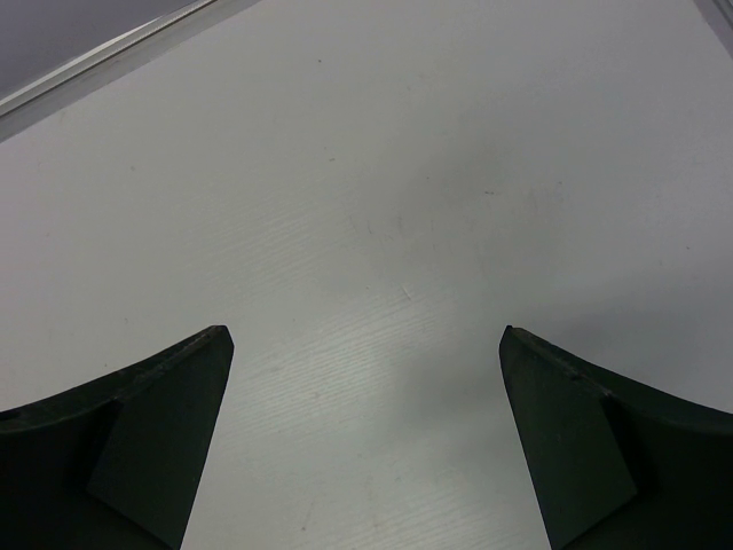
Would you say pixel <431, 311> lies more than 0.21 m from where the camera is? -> yes
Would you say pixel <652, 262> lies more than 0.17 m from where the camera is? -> yes
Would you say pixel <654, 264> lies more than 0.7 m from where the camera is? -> no
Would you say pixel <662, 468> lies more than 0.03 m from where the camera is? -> yes
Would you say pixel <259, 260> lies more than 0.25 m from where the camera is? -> yes
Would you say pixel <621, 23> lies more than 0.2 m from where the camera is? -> yes
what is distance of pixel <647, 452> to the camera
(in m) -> 0.067 m
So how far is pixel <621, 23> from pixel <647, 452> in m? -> 0.349 m
